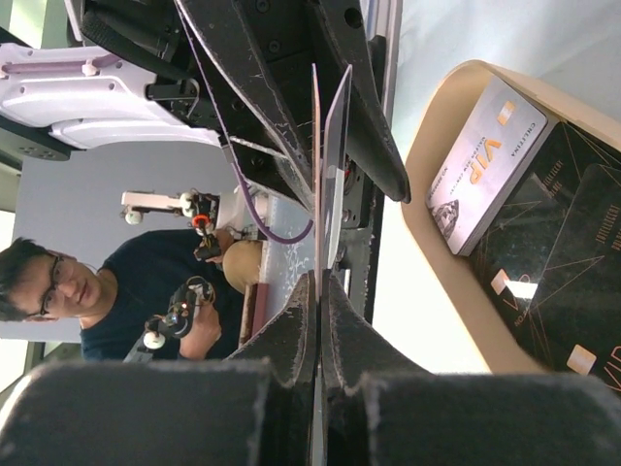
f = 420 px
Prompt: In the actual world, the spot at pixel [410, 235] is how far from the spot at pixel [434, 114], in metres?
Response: approx. 0.074m

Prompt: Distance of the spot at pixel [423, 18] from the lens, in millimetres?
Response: approx. 356mm

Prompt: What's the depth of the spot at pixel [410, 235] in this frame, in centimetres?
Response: approx. 24.7cm

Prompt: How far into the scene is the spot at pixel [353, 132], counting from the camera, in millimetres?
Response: approx. 174mm

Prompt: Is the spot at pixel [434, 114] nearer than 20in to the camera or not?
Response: yes

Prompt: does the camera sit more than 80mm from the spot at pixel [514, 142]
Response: yes

